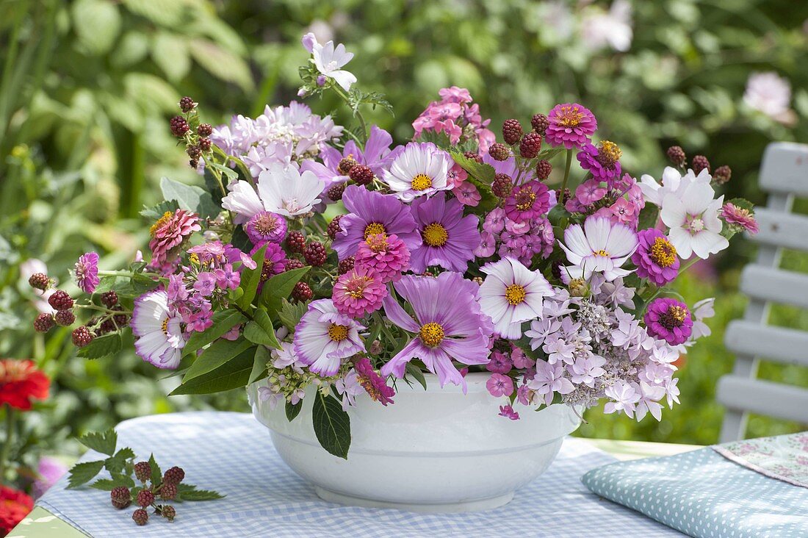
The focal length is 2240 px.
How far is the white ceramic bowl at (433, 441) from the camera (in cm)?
182.0
